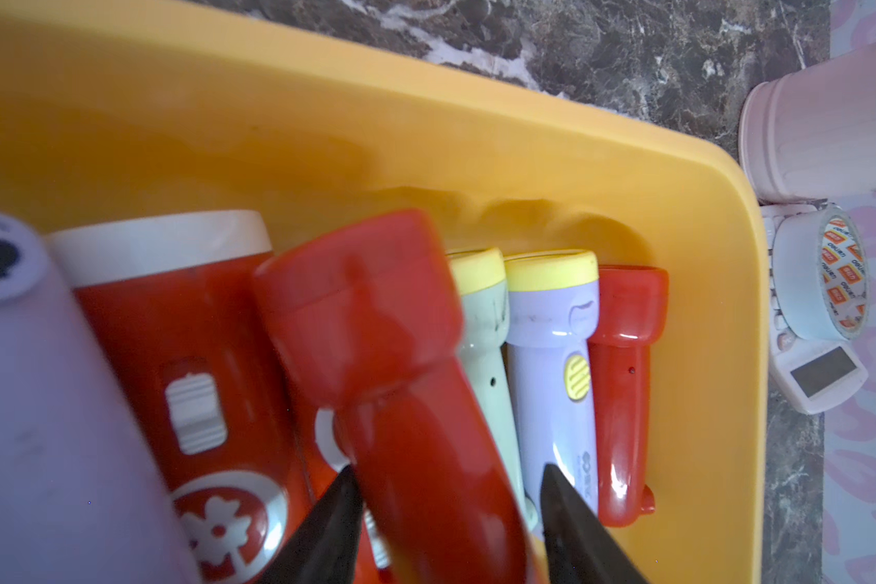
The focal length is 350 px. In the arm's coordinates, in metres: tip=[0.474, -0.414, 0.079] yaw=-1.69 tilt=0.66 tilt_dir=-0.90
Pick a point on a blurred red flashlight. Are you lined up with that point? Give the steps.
Blurred red flashlight: pixel (373, 318)
Going straight down, the gripper lands at: (452, 480)
Offset right in the image ≈ -0.024 m
Offset up in the image ≈ 0.044 m
Image right, in the arm's axes = (cos(yaw), sin(yaw)) = (cos(-1.69), sin(-1.69)) = (-0.119, -0.993)
Image up, in the arm's axes = (-sin(yaw), cos(yaw)) = (0.993, -0.119)
Move = offset right · image right + offset up · image up = -0.024 · (-0.119, -0.993) + 0.044 · (0.993, -0.119) = (0.047, 0.019) m
Target = tip + move = (0.474, -0.414) + (0.047, 0.019) = (0.521, -0.395) m
Length of the move = √(0.047² + 0.019²) = 0.051 m
Lined up (within 0.02 m)? 0.051 ≥ 0.02, so no
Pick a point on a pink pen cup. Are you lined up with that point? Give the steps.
Pink pen cup: pixel (850, 136)
Going straight down, the gripper lands at: (452, 480)
Offset right in the image ≈ 0.277 m
Offset up in the image ≈ 0.132 m
Image right, in the arm's axes = (cos(yaw), sin(yaw)) = (cos(-1.69), sin(-1.69)) = (-0.119, -0.993)
Image up, in the arm's axes = (-sin(yaw), cos(yaw)) = (0.993, -0.119)
Move = offset right · image right + offset up · image up = 0.277 · (-0.119, -0.993) + 0.132 · (0.993, -0.119) = (0.098, -0.291) m
Target = tip + move = (0.474, -0.414) + (0.098, -0.291) = (0.572, -0.705) m
Length of the move = √(0.098² + (-0.291)²) = 0.307 m
Lined up (within 0.02 m)? 0.307 ≥ 0.02, so no
